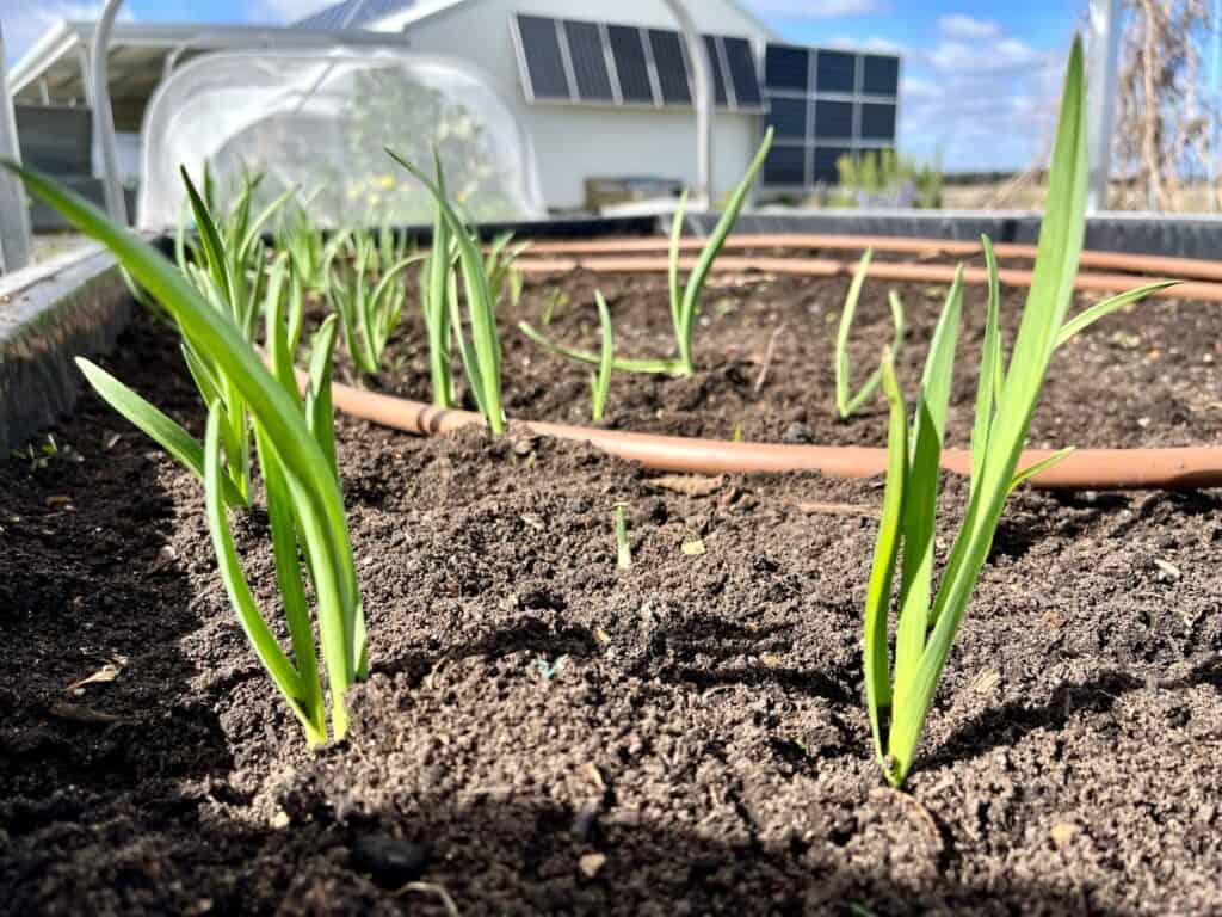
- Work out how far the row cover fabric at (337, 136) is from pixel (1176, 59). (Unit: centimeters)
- about 223.2 cm
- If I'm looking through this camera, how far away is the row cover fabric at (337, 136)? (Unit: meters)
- about 3.967 m
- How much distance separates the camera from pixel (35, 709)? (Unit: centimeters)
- about 200.9 cm
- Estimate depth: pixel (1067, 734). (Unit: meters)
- about 2.004 m
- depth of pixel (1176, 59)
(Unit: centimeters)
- about 375.2 cm
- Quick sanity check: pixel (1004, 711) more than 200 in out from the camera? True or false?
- false
